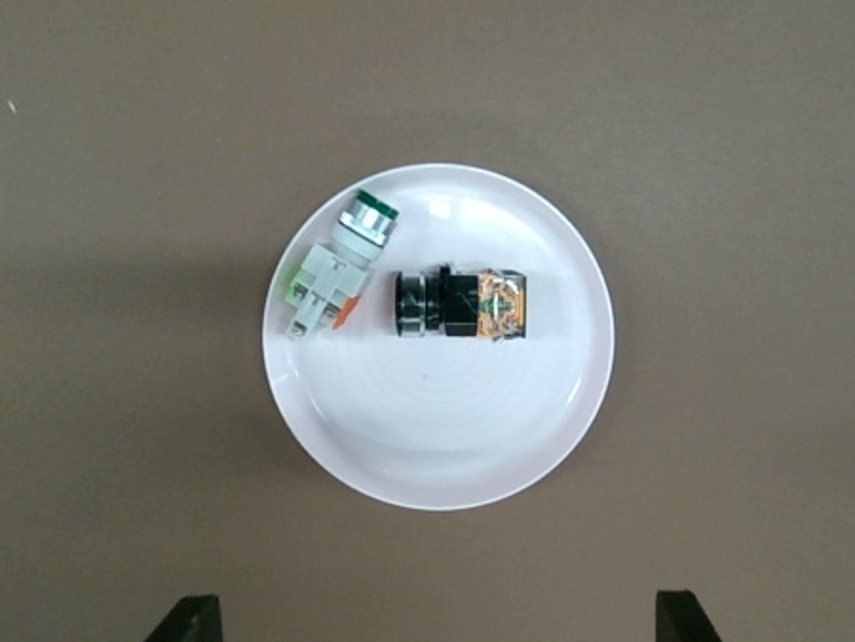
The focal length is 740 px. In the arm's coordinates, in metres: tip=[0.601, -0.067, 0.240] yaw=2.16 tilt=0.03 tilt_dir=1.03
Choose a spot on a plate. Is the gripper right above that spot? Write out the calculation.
Plate: at (434, 422)
Going straight down, the gripper lands at: (457, 383)
Gap right in the image ≈ -0.013 m
Gap up in the image ≈ -0.021 m
Image right, in the arm's axes = (cos(yaw), sin(yaw)) = (cos(2.16), sin(2.16)) = (-0.556, 0.831)
Image up, in the arm's axes = (-sin(yaw), cos(yaw)) = (-0.831, -0.556)
Move = gap right × image right + gap up × image up = -0.013 × (-0.556, 0.831) + (-0.021) × (-0.831, -0.556) = (0.025, 0.001) m
Goal = tip + move = (0.601, -0.067) + (0.025, 0.001) = (0.626, -0.066) m
Length of the move = √(0.025² + 0.001²) = 0.025 m
Lined up (within 0.02 m)? 0.025 ≥ 0.02, so no
